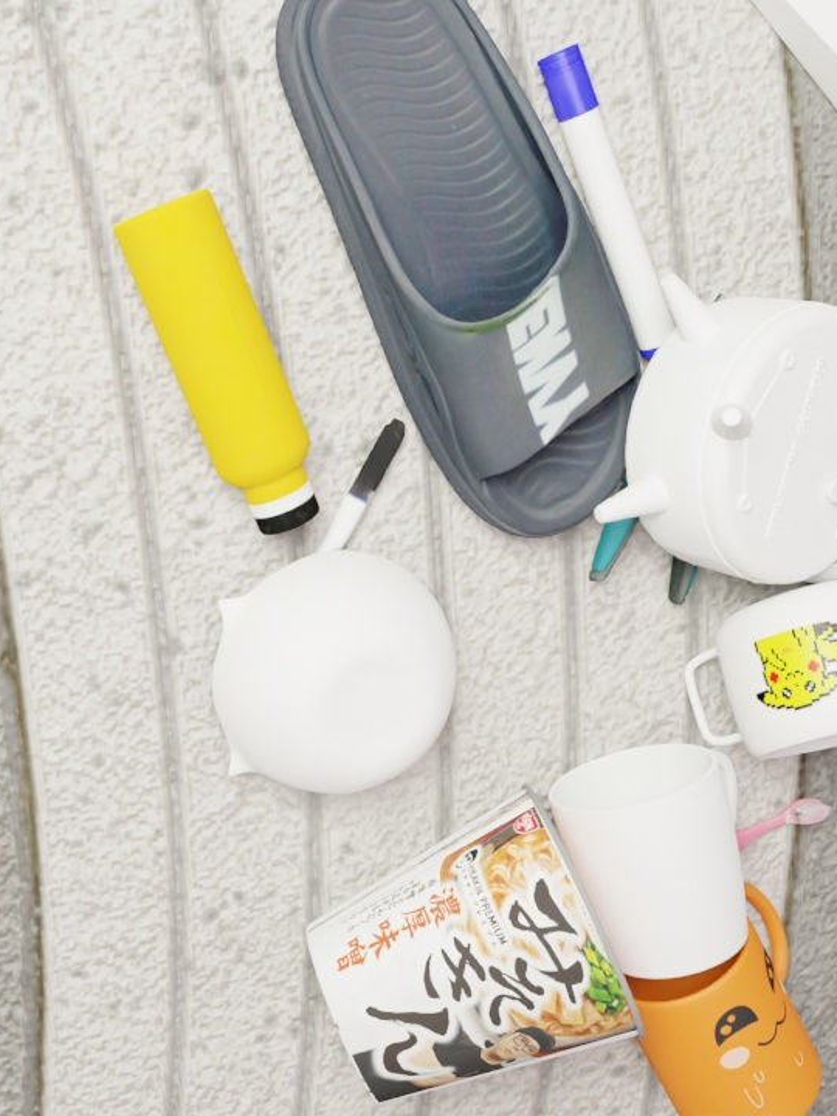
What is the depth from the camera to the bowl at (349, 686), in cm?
63.3
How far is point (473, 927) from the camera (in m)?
0.596
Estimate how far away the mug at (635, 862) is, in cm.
68.9
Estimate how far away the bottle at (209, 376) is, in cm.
59.9
